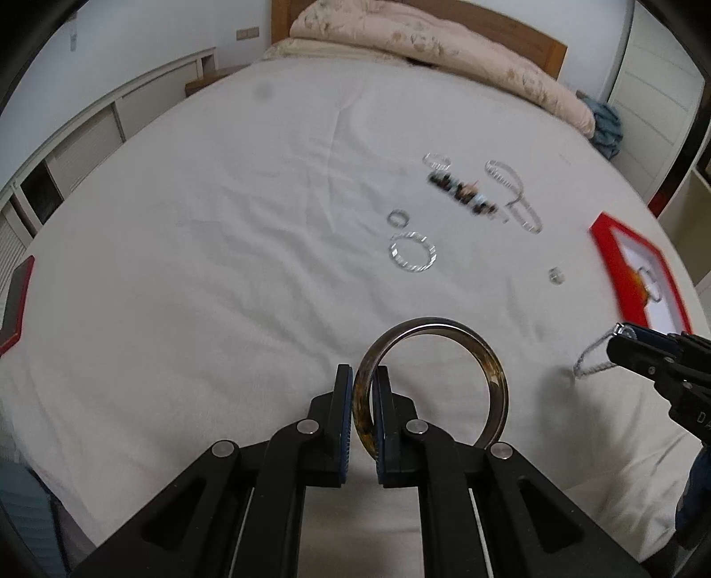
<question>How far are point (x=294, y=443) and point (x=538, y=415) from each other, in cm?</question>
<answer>Around 17.5 cm.</answer>
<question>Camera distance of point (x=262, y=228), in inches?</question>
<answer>The camera is 8.8 in from point (x=262, y=228).</answer>
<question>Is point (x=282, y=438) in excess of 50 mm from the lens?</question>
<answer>yes</answer>
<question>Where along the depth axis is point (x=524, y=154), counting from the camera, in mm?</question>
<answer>It's about 394 mm away.</answer>
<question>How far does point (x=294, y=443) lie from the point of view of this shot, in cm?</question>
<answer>It's 6.7 cm away.</answer>
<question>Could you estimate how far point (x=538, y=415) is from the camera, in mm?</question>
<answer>Approximately 154 mm.</answer>
